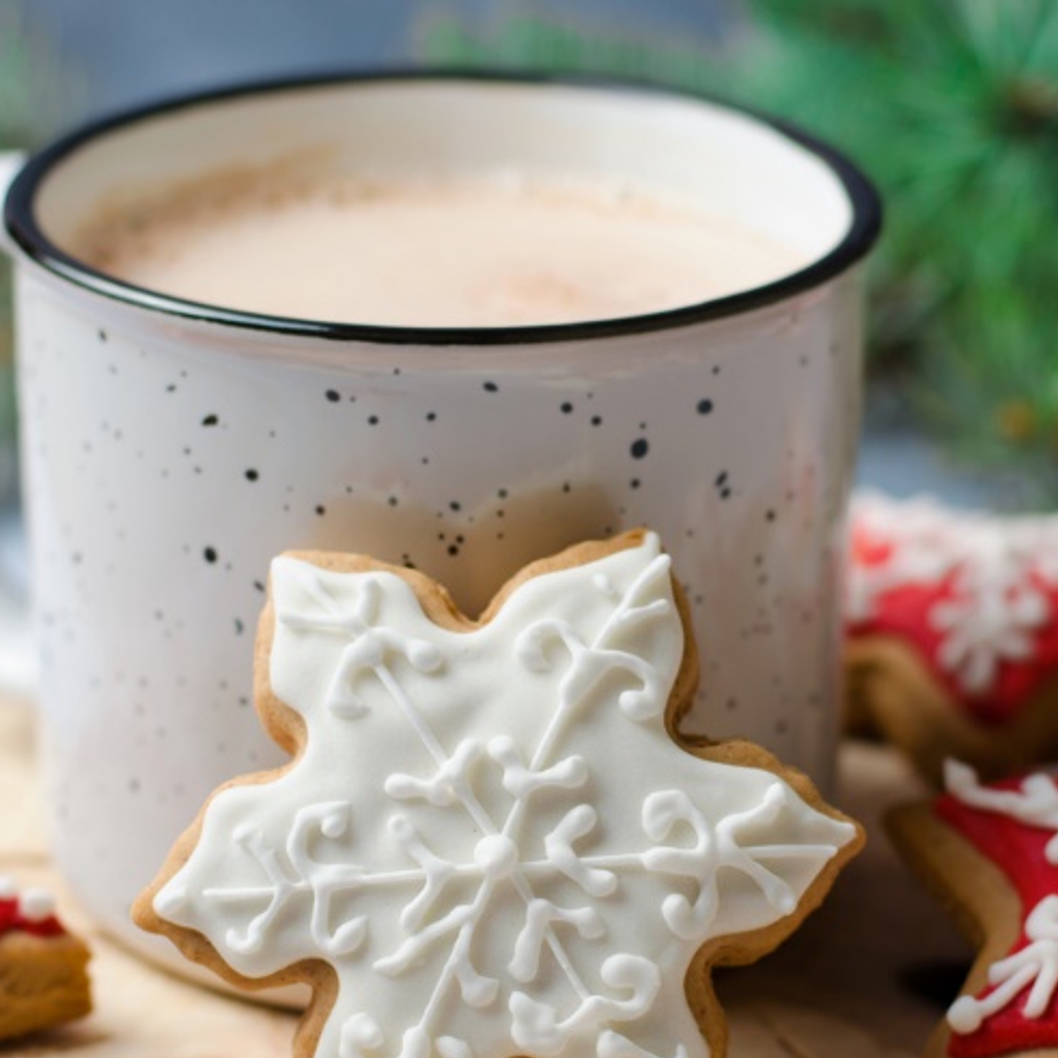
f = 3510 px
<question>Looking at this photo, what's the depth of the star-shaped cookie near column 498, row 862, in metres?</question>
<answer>0.311 metres.</answer>
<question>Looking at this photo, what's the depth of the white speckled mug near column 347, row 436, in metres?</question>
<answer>0.321 metres.</answer>
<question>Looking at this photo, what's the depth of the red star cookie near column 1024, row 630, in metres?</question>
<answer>0.390 metres.</answer>
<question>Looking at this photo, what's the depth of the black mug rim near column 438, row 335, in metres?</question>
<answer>0.312 metres.</answer>
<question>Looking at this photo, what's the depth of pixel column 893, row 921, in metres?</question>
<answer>0.365 metres.</answer>
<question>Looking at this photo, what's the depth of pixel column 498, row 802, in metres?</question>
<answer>0.314 metres.</answer>
